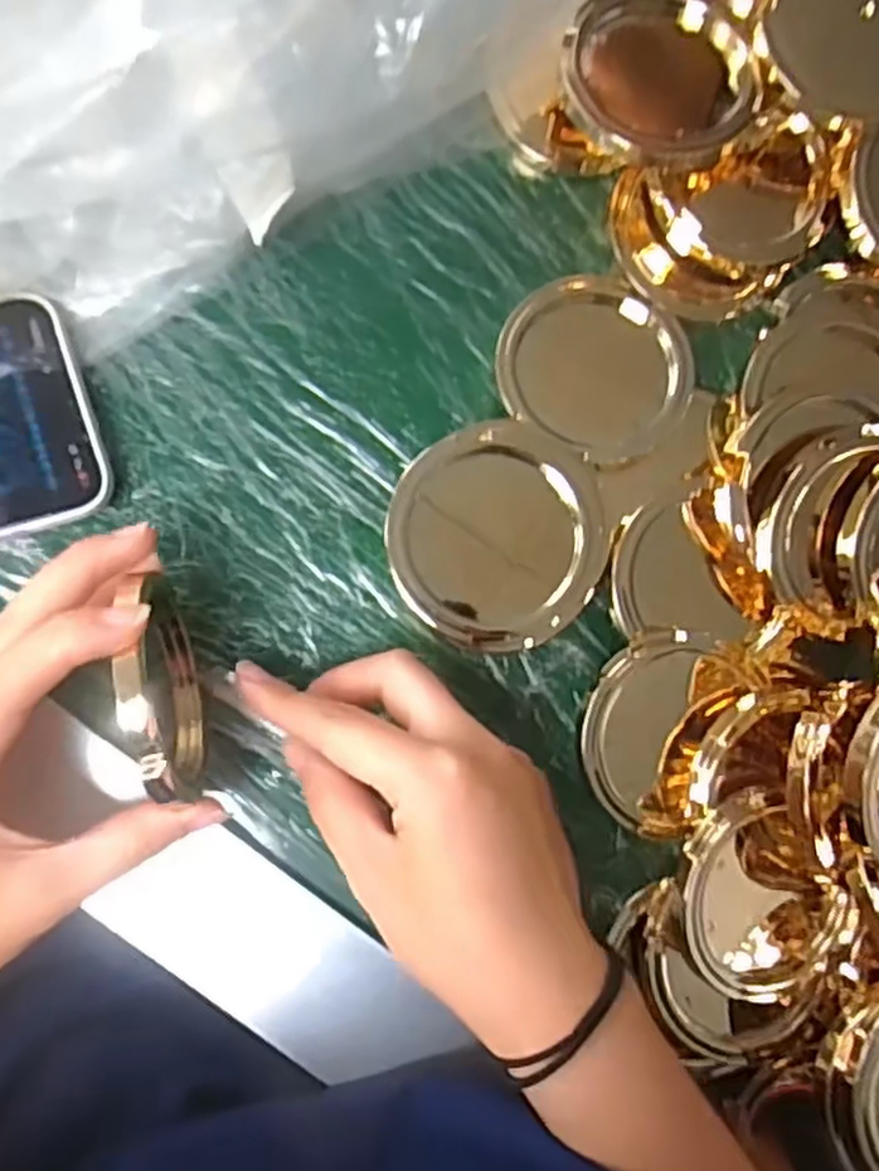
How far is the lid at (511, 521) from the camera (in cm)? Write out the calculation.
Opposite edges: (499, 419), (499, 652)
Real span ≈ 8.0 cm
Span in the image = 652 - 419 = 233 px
Focal length ≈ 850 px
Depth = focal length × real span / span in the image = 850 × 8.0 / 233 = 29.2 cm
